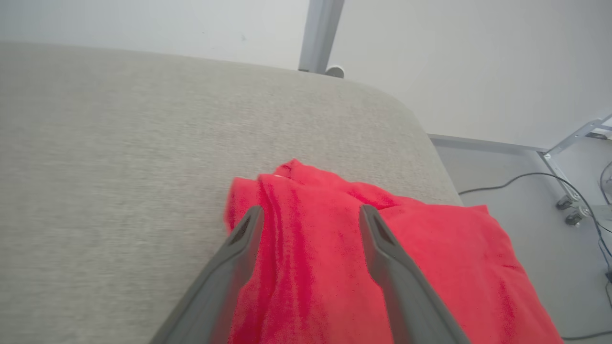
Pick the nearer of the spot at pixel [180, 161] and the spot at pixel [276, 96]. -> The spot at pixel [180, 161]
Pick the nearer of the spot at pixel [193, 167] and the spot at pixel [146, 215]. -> The spot at pixel [146, 215]
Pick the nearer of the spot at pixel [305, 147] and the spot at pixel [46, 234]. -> The spot at pixel [46, 234]
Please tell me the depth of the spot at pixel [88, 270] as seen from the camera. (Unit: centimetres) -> 14.2 cm
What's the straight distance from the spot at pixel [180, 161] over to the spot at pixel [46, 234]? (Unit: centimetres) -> 9.8 cm
